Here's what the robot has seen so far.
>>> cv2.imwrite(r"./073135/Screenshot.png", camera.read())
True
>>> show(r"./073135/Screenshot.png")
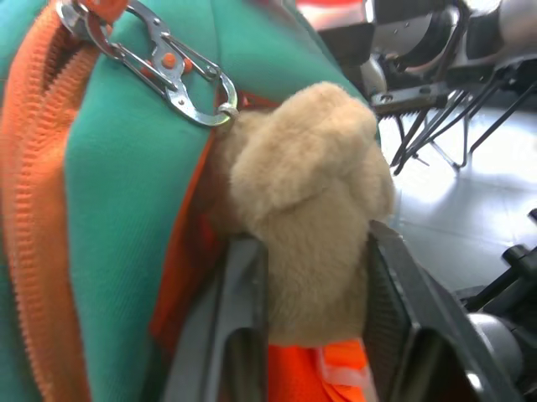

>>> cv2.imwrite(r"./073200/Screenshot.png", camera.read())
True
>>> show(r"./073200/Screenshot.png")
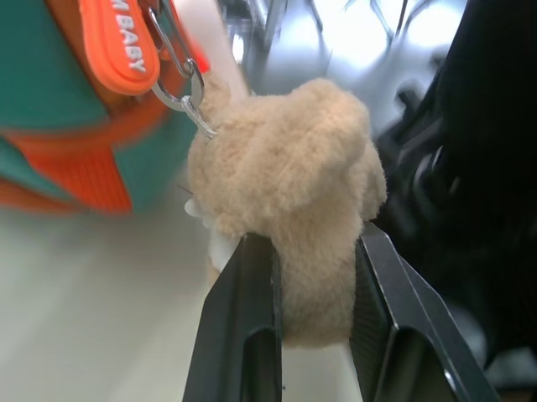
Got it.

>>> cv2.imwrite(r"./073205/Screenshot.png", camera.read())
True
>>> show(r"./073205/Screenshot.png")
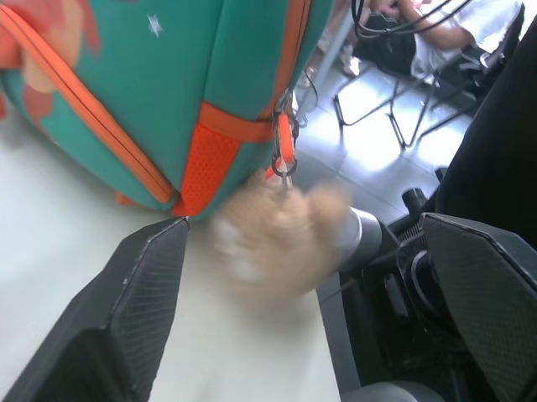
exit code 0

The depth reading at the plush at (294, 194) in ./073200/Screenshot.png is 0.068 m.
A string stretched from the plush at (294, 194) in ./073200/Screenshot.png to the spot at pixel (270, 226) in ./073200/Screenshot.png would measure 0.010 m.
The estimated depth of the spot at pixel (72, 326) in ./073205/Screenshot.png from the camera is 0.057 m.
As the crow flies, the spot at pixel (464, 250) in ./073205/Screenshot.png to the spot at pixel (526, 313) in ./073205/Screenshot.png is 0.022 m.
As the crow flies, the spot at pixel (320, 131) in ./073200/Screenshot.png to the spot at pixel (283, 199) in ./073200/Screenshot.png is 0.016 m.
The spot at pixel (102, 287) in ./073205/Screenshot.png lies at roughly 0.064 m from the camera.
